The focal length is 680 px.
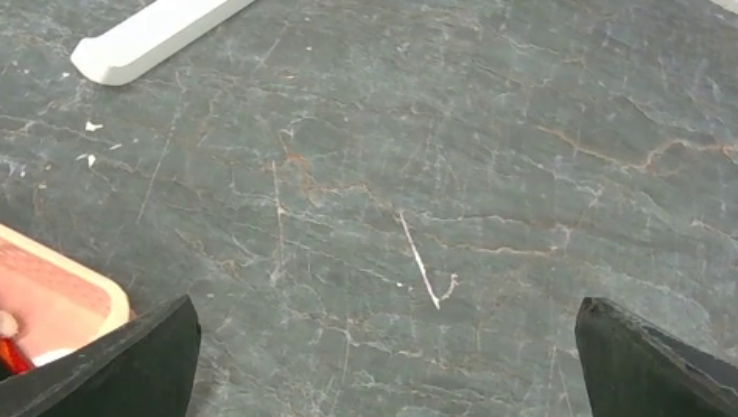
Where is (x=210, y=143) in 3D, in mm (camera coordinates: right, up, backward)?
(-104, 42, -450)

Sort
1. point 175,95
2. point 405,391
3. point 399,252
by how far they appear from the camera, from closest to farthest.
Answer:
point 405,391, point 399,252, point 175,95

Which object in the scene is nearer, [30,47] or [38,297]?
[38,297]

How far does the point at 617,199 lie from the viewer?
1.469ft

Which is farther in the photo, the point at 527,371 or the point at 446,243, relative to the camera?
the point at 446,243

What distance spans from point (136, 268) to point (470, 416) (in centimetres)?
22.0

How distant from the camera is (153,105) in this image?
0.46m

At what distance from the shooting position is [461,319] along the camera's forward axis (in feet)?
1.34

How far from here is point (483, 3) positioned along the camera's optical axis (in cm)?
50.9

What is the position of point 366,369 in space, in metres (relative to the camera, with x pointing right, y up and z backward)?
(-0.001, -0.095, -0.394)

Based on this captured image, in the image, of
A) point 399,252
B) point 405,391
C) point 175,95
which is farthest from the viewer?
point 175,95

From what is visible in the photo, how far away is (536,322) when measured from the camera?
41.0 centimetres

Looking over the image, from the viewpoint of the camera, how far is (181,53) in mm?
478

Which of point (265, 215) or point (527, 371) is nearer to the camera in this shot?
point (527, 371)

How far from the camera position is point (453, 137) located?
46.1 centimetres

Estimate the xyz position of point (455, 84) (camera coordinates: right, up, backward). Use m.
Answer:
(0.062, 0.087, -0.479)

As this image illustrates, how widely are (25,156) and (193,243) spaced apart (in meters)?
0.13

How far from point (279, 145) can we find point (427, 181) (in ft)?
0.33

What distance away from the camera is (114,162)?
44.2 cm

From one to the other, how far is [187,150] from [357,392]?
7.59 inches

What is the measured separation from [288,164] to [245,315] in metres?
0.10

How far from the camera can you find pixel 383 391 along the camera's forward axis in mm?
389

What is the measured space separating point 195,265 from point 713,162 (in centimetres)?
35.8
